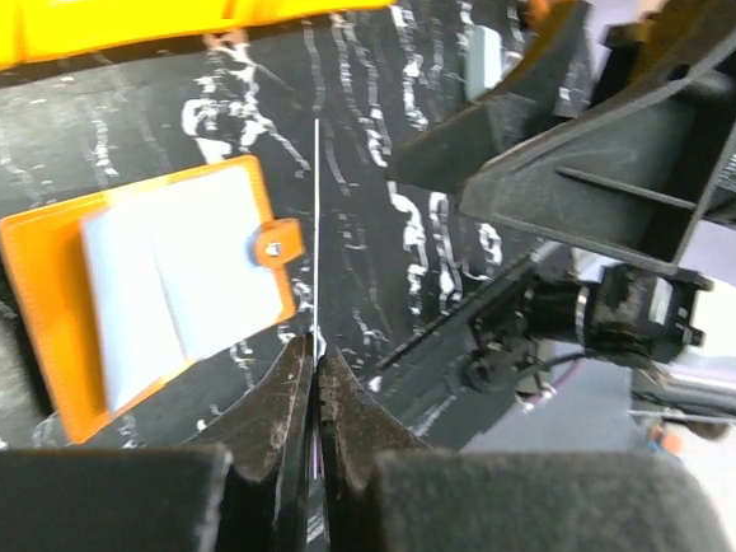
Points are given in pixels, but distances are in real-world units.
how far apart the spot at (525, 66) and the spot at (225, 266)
About 0.184 m.
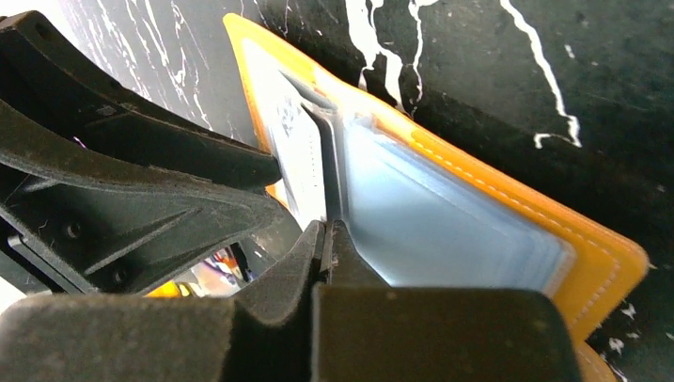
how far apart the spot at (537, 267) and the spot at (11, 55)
About 0.195 m.
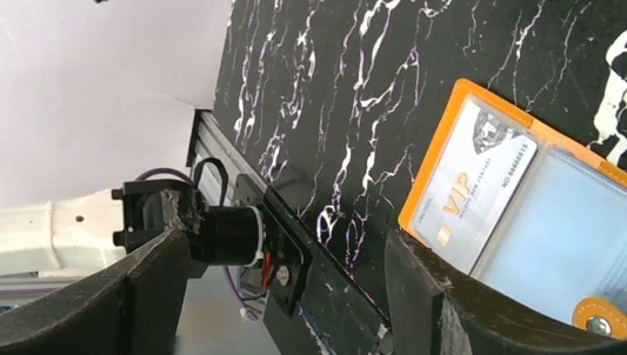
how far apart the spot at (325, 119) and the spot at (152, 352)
About 0.352 m.
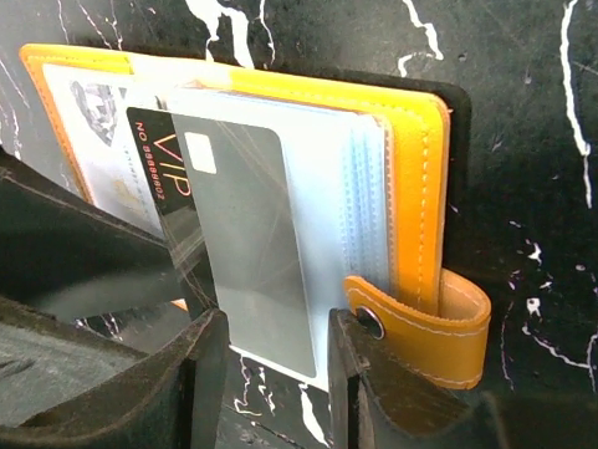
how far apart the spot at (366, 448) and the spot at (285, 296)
About 0.078 m.
